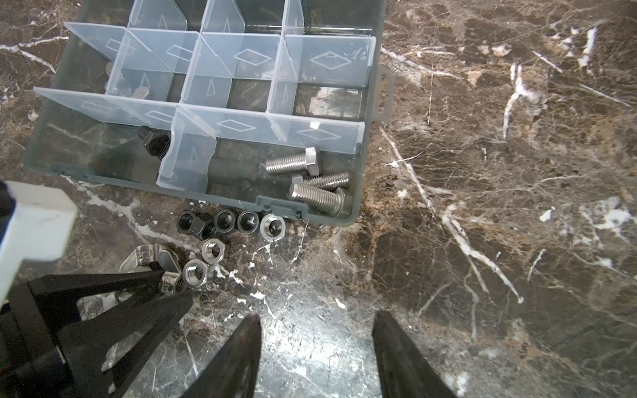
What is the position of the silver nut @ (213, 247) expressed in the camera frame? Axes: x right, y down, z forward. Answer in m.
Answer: (-0.098, 0.045, 0.211)
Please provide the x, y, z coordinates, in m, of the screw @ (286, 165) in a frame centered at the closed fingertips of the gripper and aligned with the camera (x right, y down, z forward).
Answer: (-0.027, -0.076, 0.105)
